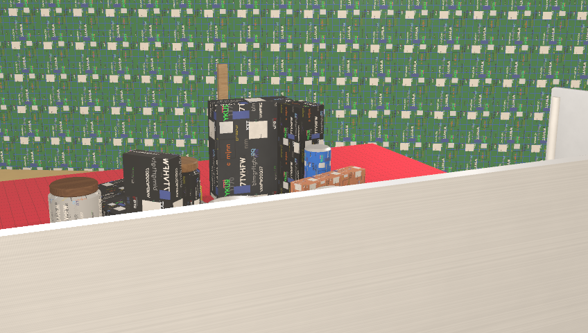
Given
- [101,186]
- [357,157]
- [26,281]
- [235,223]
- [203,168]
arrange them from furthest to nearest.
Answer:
[357,157]
[203,168]
[101,186]
[235,223]
[26,281]

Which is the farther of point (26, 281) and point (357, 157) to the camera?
point (357, 157)

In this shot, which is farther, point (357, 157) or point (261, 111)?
point (357, 157)

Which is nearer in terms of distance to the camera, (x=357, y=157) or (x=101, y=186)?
(x=101, y=186)

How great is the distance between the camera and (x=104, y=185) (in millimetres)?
1476

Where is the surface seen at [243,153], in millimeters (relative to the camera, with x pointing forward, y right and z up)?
(1553, -105, 27)

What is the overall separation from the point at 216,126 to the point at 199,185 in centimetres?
23.6

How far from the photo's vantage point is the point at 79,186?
49.92 inches

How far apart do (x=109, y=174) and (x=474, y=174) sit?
43.08 inches

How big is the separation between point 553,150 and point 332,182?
1.35 meters

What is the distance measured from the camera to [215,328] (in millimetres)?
807

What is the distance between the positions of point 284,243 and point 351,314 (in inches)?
5.31

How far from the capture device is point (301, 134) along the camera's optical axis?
148.4 centimetres

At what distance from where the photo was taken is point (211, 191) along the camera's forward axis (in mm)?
1600

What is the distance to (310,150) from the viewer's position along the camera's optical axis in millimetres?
1458

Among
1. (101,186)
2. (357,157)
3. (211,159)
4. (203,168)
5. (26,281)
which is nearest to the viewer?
(26,281)

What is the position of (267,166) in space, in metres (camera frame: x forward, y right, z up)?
(1.580, -0.055, -0.001)

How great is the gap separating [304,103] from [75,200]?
0.50 metres

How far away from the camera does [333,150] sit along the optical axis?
6.672ft

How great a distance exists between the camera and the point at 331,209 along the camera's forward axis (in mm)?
834

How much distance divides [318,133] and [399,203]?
0.65 m

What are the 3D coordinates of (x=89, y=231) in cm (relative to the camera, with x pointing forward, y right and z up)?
(72.4, -20.0, -6.3)

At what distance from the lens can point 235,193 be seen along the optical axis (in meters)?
1.57
